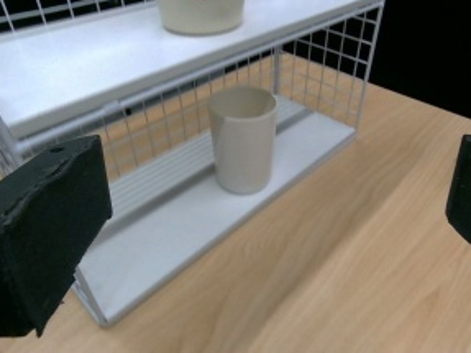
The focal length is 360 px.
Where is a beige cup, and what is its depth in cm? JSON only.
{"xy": [242, 105], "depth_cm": 39.9}
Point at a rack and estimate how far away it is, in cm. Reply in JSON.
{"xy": [64, 66], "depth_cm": 23.7}
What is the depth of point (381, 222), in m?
0.395
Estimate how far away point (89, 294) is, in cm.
27.0
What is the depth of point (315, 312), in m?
0.313
